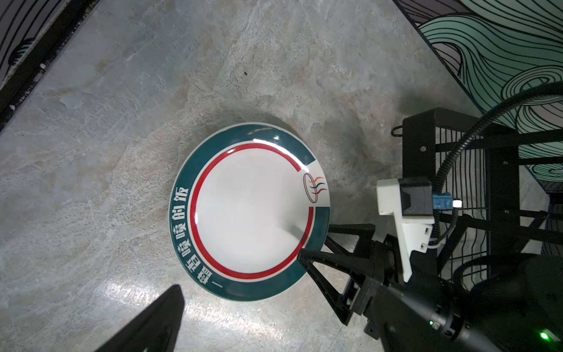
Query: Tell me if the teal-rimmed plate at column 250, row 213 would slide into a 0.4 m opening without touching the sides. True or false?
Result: True.
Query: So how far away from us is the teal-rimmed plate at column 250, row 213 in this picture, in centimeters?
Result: 25 cm.
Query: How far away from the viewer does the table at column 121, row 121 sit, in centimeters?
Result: 21 cm.
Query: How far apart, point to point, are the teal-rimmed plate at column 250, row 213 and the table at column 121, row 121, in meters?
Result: 0.17 m.
